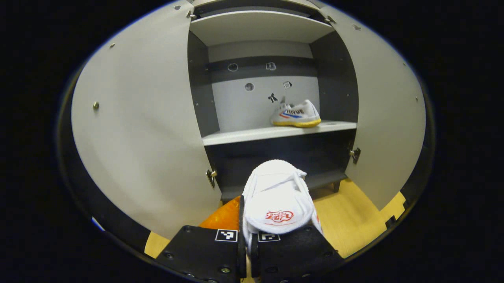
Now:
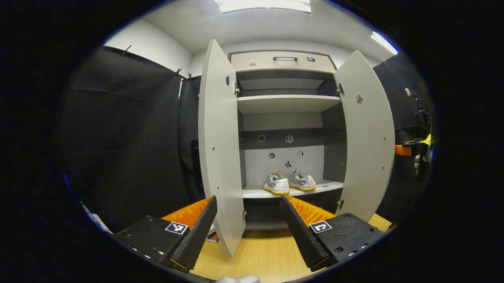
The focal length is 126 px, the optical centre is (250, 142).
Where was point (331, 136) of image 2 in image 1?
[326, 66]
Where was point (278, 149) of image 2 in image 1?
[257, 79]
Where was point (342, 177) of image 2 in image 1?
[353, 115]
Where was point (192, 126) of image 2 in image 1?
hidden
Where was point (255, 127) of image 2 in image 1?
[224, 57]
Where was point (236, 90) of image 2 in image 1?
[190, 15]
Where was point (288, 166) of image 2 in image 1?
[272, 99]
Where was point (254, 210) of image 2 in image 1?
[233, 165]
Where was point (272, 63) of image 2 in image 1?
out of view
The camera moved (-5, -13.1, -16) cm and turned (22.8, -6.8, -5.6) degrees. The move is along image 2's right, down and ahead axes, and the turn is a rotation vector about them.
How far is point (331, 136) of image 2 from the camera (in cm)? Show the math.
Match in image 1: (326, 66)
Lens distortion: too large to triangulate
Depth by eye ≈ 56.3 cm
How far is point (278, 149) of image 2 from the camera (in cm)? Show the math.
Match in image 1: (257, 79)
Lens distortion: too large to triangulate
Depth by eye ≈ 68.6 cm
